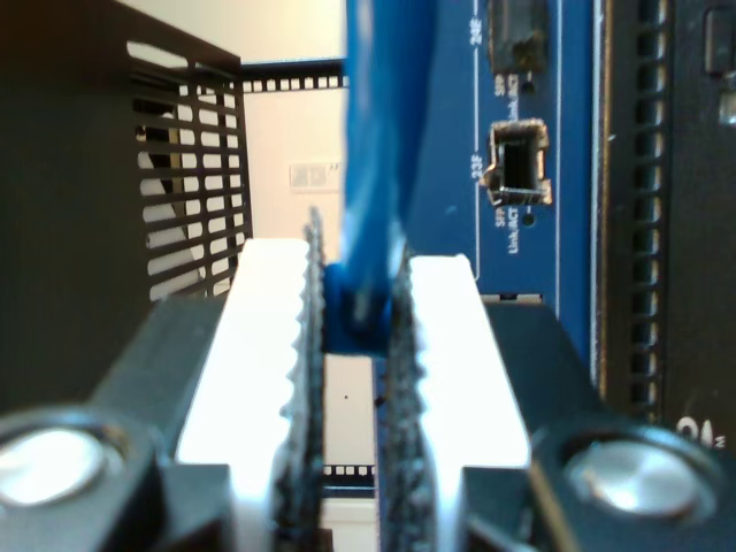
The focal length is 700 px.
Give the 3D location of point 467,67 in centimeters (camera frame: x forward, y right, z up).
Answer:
(14.3, 1.9, 4.2)

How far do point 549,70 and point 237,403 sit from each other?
9.8 cm

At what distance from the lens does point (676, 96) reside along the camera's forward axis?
12.6 centimetres

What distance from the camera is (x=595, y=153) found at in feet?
0.449

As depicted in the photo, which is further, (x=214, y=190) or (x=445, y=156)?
(x=214, y=190)

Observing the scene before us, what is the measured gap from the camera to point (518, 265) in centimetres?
14.8

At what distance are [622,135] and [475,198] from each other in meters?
0.032

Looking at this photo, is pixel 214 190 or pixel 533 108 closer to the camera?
pixel 533 108

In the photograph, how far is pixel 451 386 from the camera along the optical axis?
0.077 meters

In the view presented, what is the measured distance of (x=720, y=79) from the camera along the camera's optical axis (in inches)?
4.91

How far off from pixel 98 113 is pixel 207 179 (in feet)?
0.474

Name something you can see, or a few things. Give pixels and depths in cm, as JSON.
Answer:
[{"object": "blue switch panel", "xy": [569, 230], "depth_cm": 14.4}, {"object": "small port", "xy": [518, 174], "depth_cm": 14.4}]

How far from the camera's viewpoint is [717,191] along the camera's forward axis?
130 millimetres

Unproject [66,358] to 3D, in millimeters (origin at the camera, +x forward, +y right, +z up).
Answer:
(313, -138, -38)

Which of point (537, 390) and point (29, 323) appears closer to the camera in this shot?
point (537, 390)

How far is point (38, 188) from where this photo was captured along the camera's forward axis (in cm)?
29.7

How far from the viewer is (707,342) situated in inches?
5.37

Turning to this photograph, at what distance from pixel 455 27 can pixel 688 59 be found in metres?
0.044
